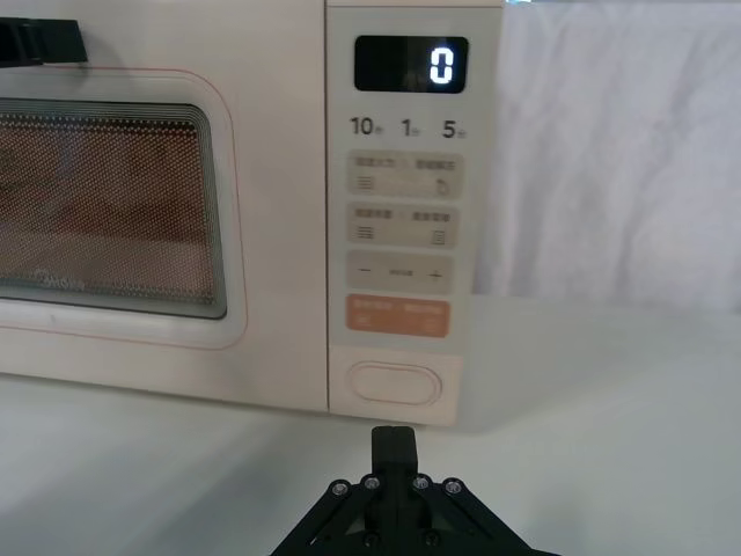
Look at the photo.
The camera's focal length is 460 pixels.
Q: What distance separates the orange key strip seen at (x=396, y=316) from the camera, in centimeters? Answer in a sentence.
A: The depth of the orange key strip seen at (x=396, y=316) is 26.0 centimeters.
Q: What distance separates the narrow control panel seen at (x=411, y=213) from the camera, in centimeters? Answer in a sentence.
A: The depth of the narrow control panel seen at (x=411, y=213) is 23.6 centimeters.
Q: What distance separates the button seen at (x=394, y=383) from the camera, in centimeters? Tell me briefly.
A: The depth of the button seen at (x=394, y=383) is 27.8 centimeters.
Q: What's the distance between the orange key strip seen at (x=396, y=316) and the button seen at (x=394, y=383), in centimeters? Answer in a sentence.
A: The real-world distance between the orange key strip seen at (x=396, y=316) and the button seen at (x=394, y=383) is approximately 4.6 centimeters.
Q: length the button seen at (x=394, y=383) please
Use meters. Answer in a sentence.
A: Measured end to end, the button seen at (x=394, y=383) is approximately 0.055 meters.
